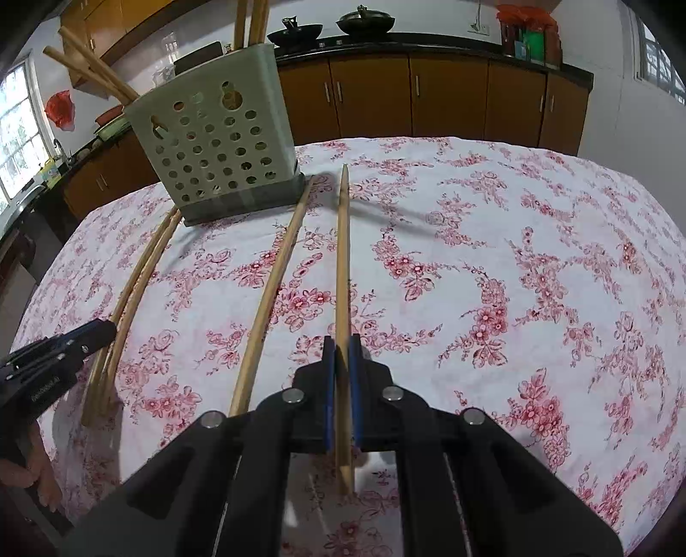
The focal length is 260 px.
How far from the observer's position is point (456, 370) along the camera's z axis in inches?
4.48

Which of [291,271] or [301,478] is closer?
[301,478]

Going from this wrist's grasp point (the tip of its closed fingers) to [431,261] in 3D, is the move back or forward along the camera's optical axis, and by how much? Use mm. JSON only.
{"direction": "forward", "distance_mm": 32}

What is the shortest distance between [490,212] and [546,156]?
0.223 metres

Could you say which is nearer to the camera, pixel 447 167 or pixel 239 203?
pixel 239 203

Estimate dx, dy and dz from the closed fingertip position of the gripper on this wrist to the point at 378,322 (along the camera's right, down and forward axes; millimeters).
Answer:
(19, -14, 9)

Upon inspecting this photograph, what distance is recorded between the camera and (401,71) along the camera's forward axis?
3.036 ft

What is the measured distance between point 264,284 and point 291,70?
4.188 ft

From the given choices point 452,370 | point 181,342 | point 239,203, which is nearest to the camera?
point 452,370

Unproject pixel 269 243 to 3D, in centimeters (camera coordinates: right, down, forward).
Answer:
(-5.5, -2.7, 19.3)

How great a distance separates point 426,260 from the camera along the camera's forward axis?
16.2 centimetres

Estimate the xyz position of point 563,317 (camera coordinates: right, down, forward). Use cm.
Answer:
(13.5, 2.3, 11.7)

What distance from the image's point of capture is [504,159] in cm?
25.4

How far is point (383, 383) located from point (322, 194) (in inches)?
7.28

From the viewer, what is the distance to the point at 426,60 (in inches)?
33.84

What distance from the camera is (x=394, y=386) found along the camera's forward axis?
79mm

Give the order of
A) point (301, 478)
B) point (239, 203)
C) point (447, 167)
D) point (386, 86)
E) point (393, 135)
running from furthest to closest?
point (393, 135) → point (386, 86) → point (447, 167) → point (239, 203) → point (301, 478)

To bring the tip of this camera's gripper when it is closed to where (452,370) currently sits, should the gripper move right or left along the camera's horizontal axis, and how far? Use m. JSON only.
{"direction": "right", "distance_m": 0.053}

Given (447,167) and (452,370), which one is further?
(447,167)

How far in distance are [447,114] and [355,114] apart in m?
0.470

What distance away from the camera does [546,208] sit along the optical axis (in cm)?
18.7

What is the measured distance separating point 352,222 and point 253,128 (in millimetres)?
108

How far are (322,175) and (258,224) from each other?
0.088 m

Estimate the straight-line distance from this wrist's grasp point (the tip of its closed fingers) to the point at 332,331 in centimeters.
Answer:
1.4

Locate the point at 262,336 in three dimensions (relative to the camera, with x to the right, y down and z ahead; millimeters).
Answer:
(-44, 32, 140)

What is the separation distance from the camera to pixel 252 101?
15.0cm

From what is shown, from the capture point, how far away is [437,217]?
0.190 m
